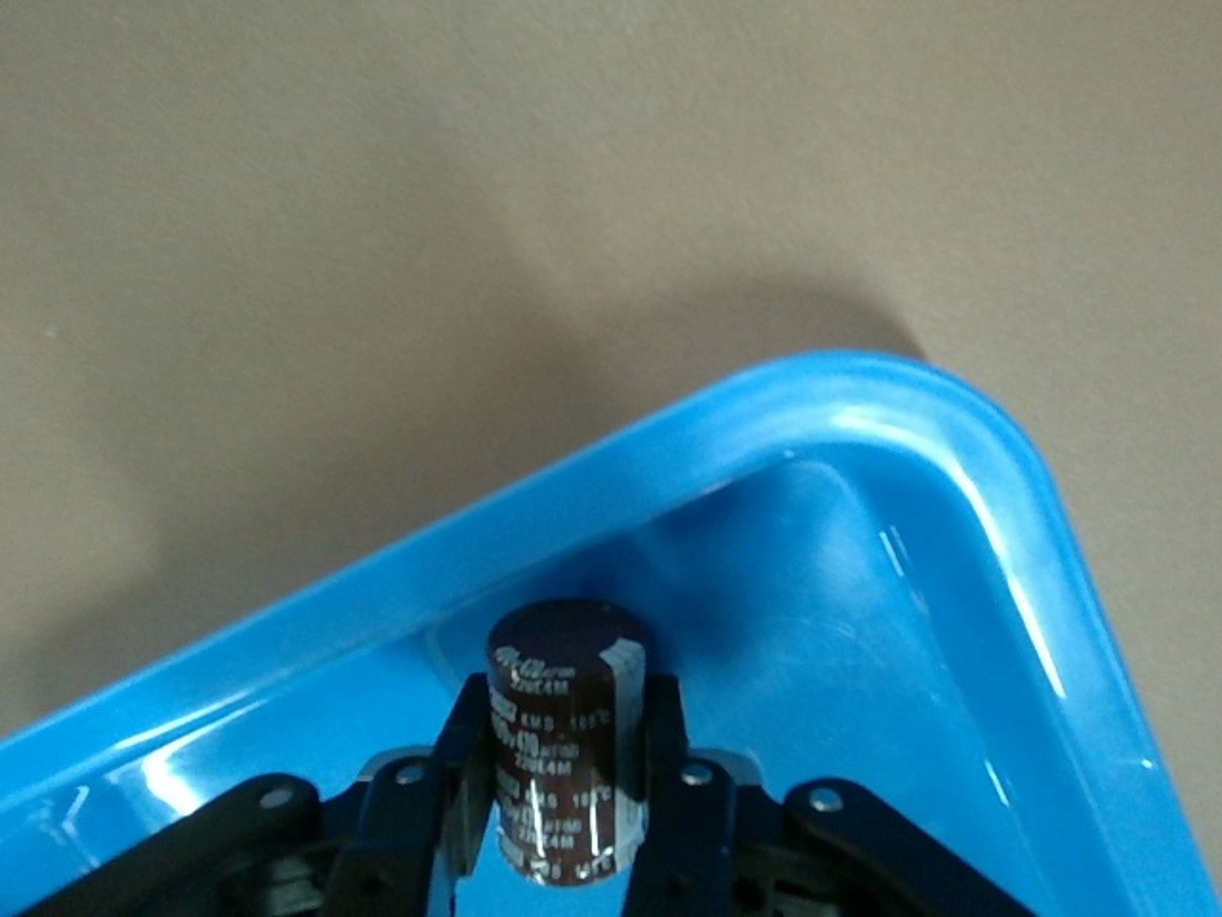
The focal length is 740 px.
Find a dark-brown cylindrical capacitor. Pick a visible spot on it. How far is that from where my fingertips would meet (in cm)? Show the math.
Where the fingertips would meet: pixel (570, 746), depth ≈ 16.4 cm
Dark-brown cylindrical capacitor: pixel (566, 658), depth ≈ 12.9 cm
Ahead = object depth - fingertip depth = 12.9 - 16.4 = -3.5 cm
Right of the fingertips ≈ 0.1 cm
Down from the fingertips ≈ -2.9 cm
Straight-line distance = √(ahead² + right² + down²) = √((-3.5)² + 0.1² + (-2.9)²) = 4.5 cm
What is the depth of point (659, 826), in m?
0.10
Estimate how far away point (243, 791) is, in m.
0.11
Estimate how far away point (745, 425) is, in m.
0.11
